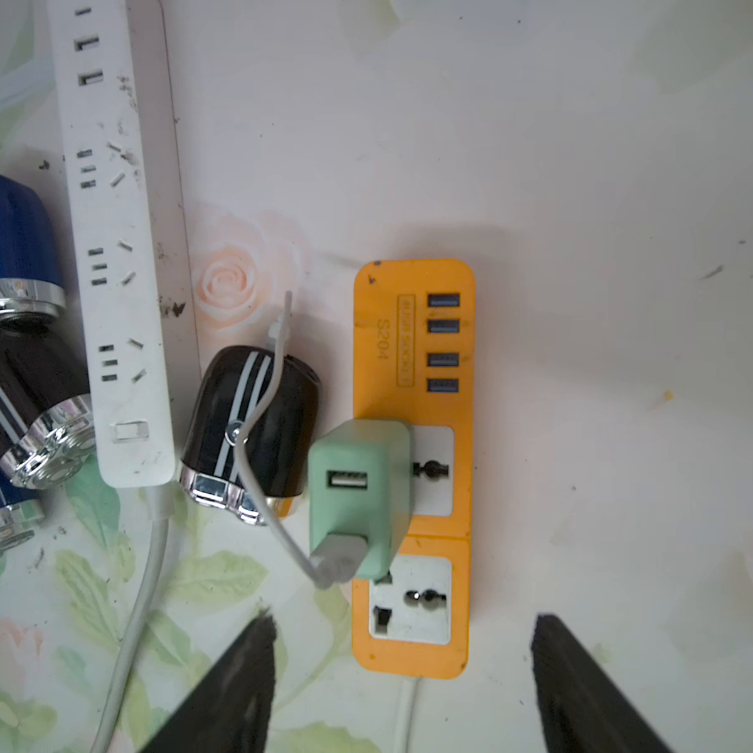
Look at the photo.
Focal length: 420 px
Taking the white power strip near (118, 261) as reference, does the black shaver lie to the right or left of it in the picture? right
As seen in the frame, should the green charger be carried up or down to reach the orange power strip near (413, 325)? up
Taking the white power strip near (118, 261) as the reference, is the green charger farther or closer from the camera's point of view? closer
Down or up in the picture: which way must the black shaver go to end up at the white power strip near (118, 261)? up
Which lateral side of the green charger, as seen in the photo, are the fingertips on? right
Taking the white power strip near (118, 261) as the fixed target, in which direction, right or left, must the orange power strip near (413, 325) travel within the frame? left
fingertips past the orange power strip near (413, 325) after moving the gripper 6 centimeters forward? nope
